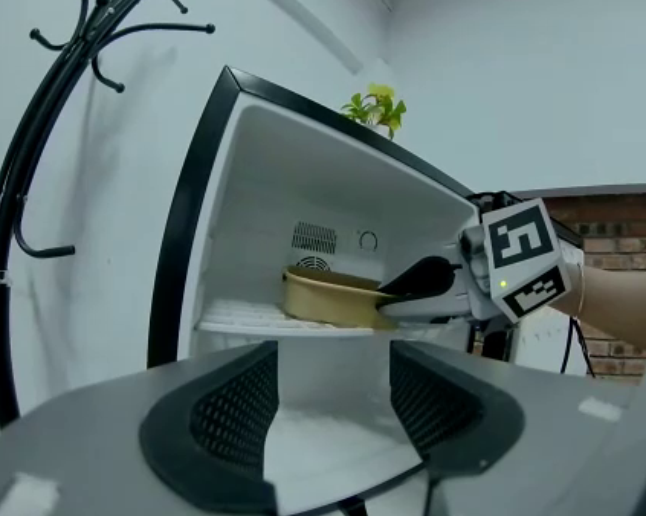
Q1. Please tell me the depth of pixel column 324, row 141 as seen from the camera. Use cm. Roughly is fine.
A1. 21 centimetres

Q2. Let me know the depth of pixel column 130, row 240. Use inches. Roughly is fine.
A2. 18 inches

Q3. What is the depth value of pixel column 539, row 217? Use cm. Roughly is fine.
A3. 15 centimetres

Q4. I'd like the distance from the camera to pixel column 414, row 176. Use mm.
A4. 257 millimetres

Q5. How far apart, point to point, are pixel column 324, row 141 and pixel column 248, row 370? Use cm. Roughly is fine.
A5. 21 centimetres

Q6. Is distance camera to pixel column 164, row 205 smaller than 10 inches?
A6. No

